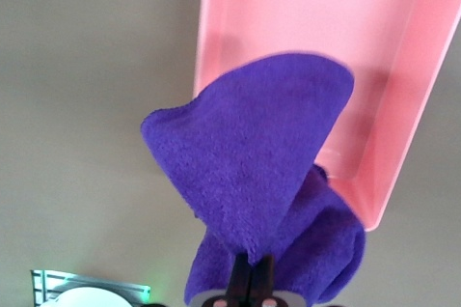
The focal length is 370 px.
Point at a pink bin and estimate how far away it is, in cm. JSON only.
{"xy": [373, 3], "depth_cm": 44.2}
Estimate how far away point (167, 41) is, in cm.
45.6
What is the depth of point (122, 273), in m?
0.637
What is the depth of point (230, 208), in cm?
16.0
